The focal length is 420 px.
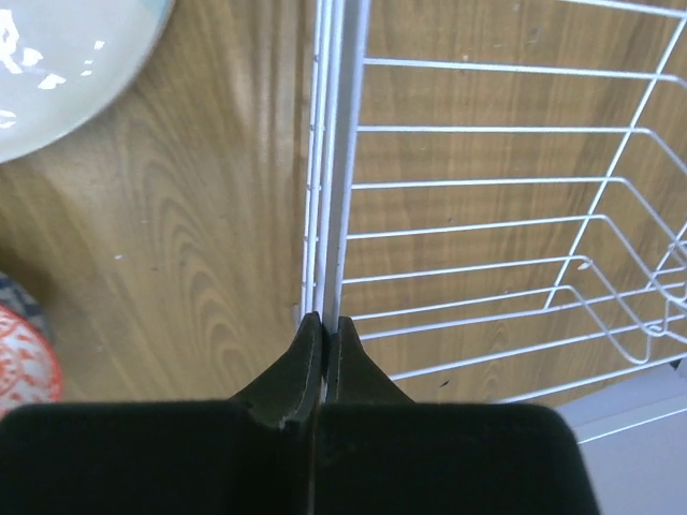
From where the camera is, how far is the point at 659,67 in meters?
0.255

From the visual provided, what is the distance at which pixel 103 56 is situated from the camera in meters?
0.149

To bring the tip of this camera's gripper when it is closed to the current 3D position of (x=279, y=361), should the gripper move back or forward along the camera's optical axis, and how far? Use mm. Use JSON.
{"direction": "back", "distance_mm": 53}

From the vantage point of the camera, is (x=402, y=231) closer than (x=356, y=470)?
No

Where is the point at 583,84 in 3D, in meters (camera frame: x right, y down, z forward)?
(0.140, -0.104, 0.246)

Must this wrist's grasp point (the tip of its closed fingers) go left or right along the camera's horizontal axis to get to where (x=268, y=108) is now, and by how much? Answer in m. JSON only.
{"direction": "left", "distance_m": 0.030}

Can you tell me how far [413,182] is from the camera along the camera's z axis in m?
0.247

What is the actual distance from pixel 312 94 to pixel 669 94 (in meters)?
0.240

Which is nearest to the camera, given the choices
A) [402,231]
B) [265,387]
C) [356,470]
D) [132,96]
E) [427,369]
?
[356,470]

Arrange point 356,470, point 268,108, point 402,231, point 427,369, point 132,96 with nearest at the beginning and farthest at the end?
point 356,470, point 132,96, point 268,108, point 402,231, point 427,369

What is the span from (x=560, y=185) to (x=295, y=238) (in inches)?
7.33

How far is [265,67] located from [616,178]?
0.256 meters

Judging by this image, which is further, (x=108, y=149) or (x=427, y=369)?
(x=427, y=369)

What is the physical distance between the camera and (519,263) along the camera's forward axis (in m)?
0.320

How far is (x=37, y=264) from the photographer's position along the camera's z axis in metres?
0.203

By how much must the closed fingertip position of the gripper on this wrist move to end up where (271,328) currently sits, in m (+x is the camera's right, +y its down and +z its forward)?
(-0.044, 0.026, 0.129)

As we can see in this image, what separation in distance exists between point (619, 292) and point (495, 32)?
29.4 cm

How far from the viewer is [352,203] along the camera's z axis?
0.242m

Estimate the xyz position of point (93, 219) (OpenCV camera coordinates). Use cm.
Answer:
(-12.1, -1.9, 20.0)

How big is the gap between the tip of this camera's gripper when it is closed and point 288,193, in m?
0.097

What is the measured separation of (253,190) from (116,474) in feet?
0.647

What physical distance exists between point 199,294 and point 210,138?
0.093m

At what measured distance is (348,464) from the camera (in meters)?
0.030

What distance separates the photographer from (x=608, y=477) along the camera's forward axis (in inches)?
18.23

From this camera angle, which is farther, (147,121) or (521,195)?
(521,195)

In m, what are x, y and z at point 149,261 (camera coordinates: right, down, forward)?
(-0.104, 0.001, 0.222)

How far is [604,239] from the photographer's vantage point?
339 mm
